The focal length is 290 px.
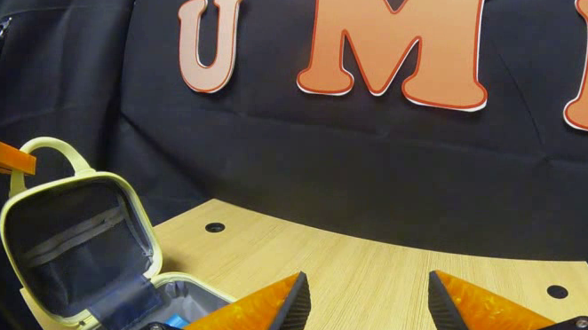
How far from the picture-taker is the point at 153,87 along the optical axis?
789 millimetres

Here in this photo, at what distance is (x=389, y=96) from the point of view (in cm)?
46.2

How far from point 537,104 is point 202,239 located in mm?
769

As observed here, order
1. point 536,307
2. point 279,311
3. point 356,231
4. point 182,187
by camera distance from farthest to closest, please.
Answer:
1. point 182,187
2. point 356,231
3. point 536,307
4. point 279,311

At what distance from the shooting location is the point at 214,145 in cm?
72.6

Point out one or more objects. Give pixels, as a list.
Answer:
- pale yellow-green suitcase (86,244)

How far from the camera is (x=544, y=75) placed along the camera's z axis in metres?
0.307

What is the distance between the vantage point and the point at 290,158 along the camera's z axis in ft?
2.049

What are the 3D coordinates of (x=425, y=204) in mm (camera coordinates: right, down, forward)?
(255, 92, 514)

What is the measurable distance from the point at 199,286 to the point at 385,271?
1.170ft

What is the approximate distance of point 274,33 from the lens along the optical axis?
0.534 m

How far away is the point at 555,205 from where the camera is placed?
0.369 m

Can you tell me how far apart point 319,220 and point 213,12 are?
63.9 cm

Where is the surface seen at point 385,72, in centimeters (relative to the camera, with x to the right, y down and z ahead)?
(15.1, -18.3, 44.7)

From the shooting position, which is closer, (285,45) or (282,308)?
(282,308)

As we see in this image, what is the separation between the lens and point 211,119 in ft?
2.284

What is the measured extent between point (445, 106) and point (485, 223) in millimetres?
286

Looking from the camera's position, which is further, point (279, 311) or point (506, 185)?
point (506, 185)
